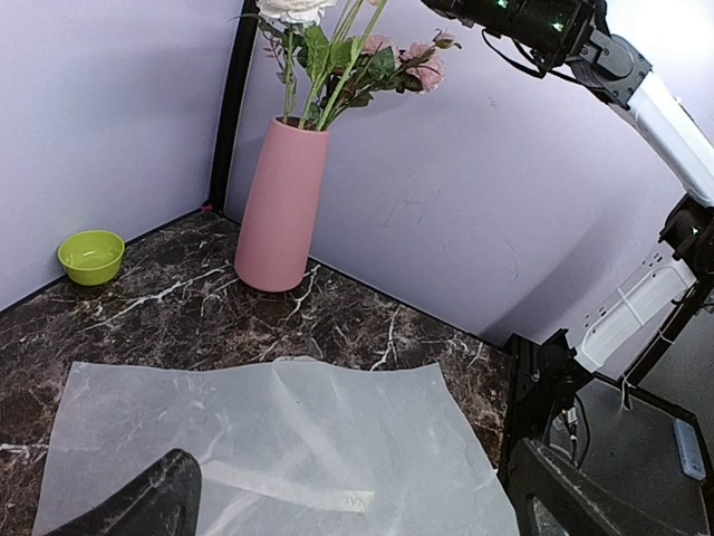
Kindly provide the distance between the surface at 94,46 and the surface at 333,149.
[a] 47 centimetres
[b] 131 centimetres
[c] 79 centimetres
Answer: [a]
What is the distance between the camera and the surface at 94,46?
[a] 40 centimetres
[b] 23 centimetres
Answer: [a]
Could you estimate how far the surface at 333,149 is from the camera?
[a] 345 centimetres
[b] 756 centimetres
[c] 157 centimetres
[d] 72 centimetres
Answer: [d]
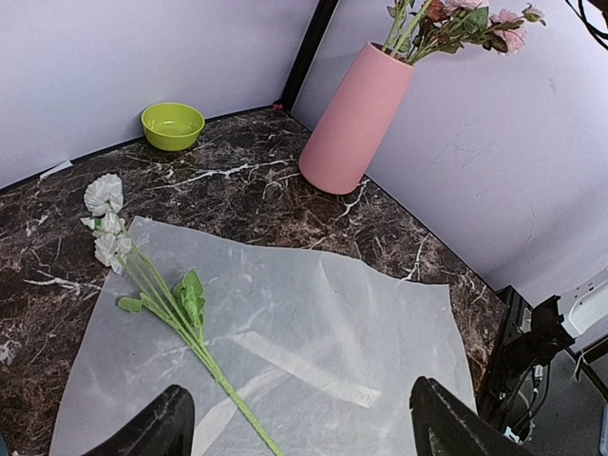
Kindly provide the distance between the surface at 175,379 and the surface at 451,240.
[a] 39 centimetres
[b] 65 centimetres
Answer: [b]
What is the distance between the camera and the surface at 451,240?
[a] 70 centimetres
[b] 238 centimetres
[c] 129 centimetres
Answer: [a]
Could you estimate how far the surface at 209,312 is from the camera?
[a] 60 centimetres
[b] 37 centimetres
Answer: [b]
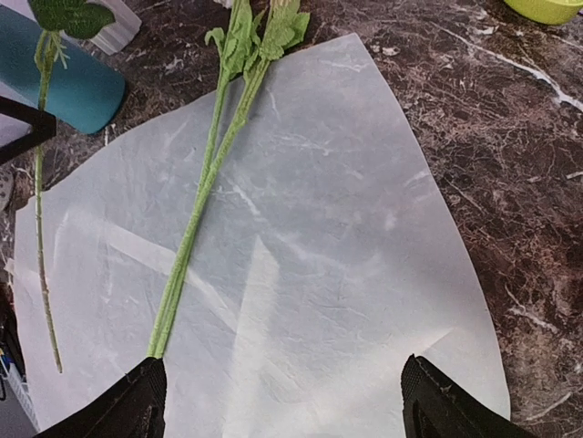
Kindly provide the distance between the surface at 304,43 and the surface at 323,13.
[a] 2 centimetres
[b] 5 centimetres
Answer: [b]
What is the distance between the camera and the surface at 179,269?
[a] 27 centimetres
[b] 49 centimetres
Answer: [a]
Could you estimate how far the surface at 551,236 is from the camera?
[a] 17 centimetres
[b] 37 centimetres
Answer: [a]
